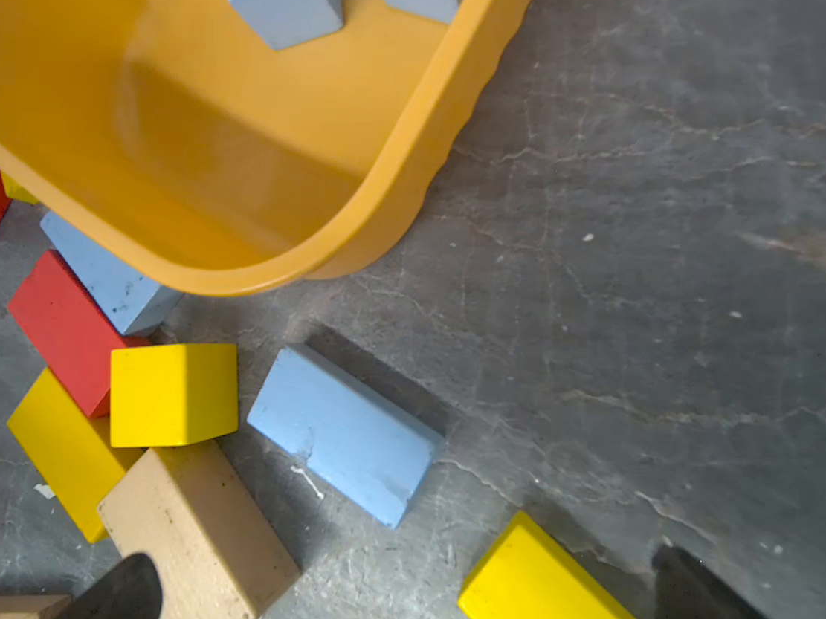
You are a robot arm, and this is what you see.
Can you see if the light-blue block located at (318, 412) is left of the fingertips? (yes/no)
Yes
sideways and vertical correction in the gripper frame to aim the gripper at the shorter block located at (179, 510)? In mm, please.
Go 71 mm to the left and 38 mm down.
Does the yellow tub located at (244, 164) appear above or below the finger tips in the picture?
In the picture, the yellow tub located at (244, 164) is above the finger tips.
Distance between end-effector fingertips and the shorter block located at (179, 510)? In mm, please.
About 93 mm straight-line.
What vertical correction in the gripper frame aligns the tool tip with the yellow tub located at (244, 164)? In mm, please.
The gripper's vertical error to the yellow tub located at (244, 164), expressed in its own frame, is 43 mm up.
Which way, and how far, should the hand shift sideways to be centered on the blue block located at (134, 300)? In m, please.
0.101 m to the left, more or less.
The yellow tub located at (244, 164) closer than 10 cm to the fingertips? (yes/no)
No
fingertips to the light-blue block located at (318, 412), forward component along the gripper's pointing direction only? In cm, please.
The light-blue block located at (318, 412): 6.6 cm.
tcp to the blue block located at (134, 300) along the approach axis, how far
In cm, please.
10.0 cm from the fingertips.
